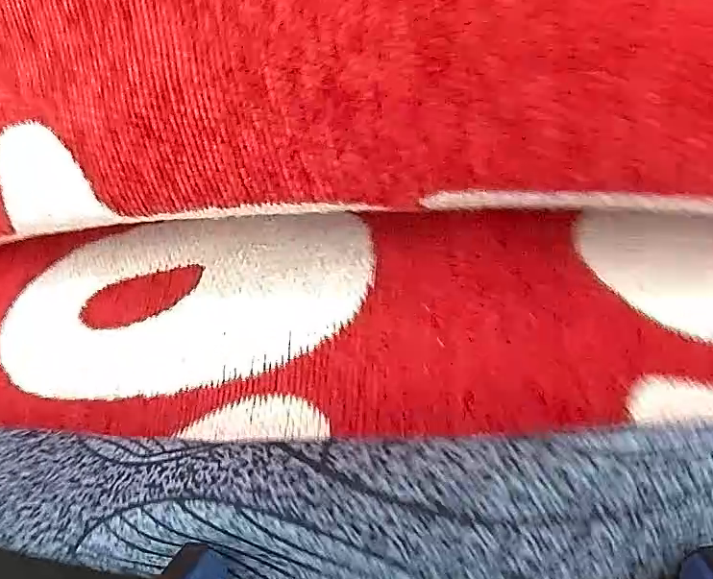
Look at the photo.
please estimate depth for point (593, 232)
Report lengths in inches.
It's 5.5 inches away.
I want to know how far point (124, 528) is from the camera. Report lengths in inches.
Its depth is about 4.9 inches.
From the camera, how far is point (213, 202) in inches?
Point (213, 202) sits about 5.3 inches away.
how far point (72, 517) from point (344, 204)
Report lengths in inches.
That's roughly 4.0 inches.
